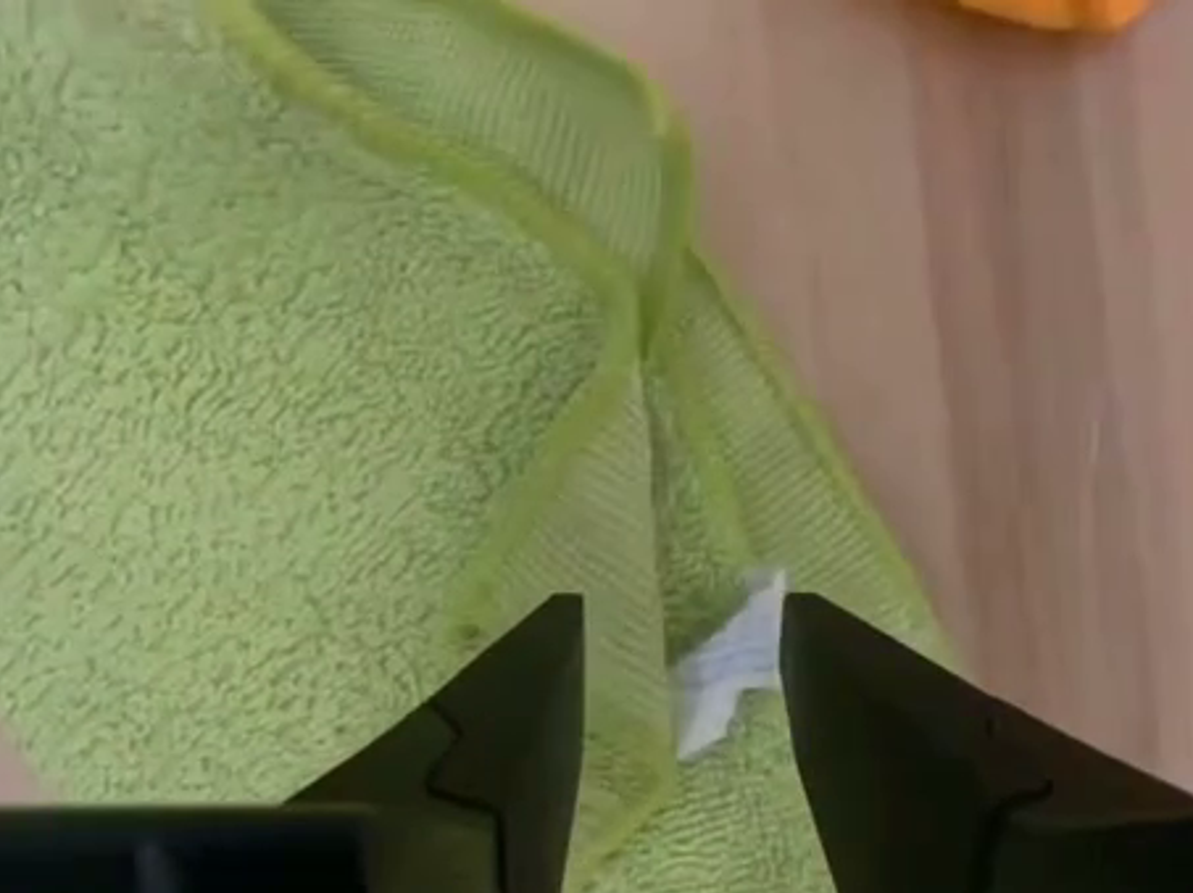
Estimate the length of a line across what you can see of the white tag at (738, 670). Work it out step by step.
True span ≈ 1.2 cm
Endpoints: (703, 640), (761, 689)
Apparent span = √((761 - 703)² + (689 - 640)²) = 76 px
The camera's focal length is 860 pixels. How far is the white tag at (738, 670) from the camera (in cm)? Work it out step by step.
Depth = focal length · true span / apparent span = 860 · 1.2 / 76 = 13.6 cm
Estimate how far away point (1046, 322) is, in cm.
14.1
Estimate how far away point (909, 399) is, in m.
0.14
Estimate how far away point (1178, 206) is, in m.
0.14
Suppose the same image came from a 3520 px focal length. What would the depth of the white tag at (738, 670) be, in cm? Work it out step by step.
Depth = focal length · true span / apparent span = 3520 · 1.2 / 76 = 55.6 cm
